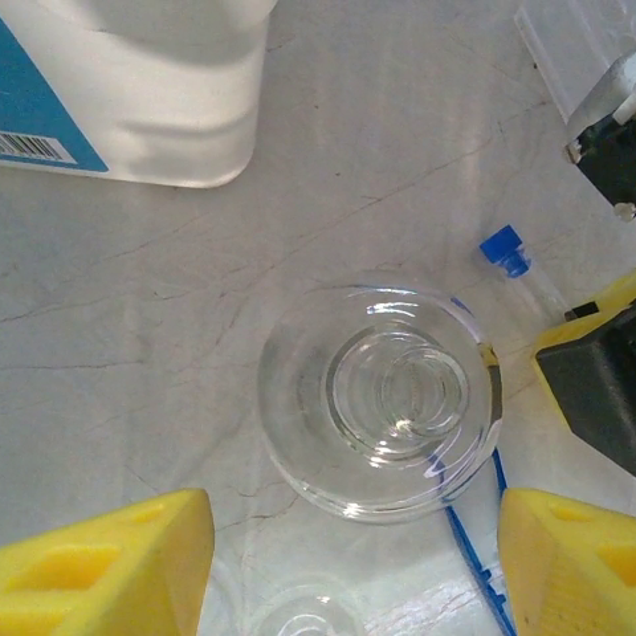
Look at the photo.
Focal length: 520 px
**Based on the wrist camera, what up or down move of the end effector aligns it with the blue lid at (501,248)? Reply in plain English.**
It's 0.005 metres up.

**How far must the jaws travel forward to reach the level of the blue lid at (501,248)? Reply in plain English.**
Around 0.136 metres forward.

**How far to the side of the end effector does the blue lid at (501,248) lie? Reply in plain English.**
0.061 metres to the right, roughly.

